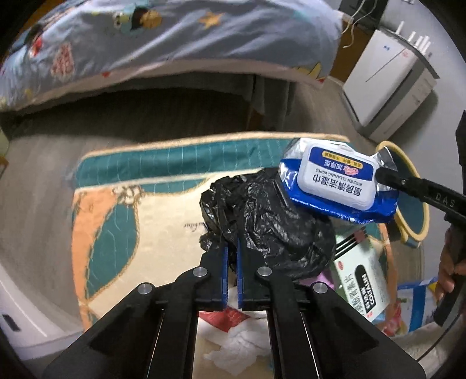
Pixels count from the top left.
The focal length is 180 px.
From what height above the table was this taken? ~21.4cm
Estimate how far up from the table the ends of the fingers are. ~8.2cm
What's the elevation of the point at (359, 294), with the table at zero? ~6.4cm
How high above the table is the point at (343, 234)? ~5.9cm
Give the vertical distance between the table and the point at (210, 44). ~7.1cm
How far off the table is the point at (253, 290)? ~13.6cm
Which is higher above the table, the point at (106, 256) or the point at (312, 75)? The point at (312, 75)
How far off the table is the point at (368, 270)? ~6.4cm
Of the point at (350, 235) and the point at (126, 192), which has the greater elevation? The point at (350, 235)
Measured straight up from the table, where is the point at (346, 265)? ~6.1cm
